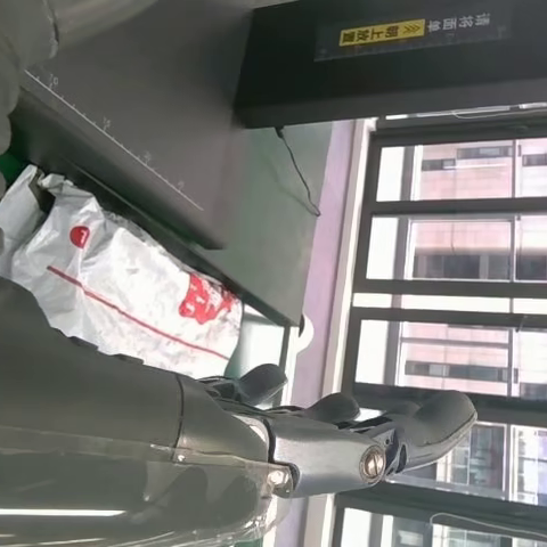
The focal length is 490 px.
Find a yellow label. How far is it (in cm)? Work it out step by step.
Location: (409, 29)
Opposite edges: (340, 38), (425, 27)
Apparent span = sqrt((425 - 340)^2 + (38 - 27)^2) = 86 px
Actual span ≈ 8.8 cm
Depth = focal length * actual span / apparent span = 490 * 8.8 / 86 = 50.1 cm
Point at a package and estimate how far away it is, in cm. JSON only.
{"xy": [128, 301], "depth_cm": 43.2}
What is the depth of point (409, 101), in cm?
48.1
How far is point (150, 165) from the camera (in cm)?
41.3
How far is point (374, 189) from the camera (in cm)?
298.5
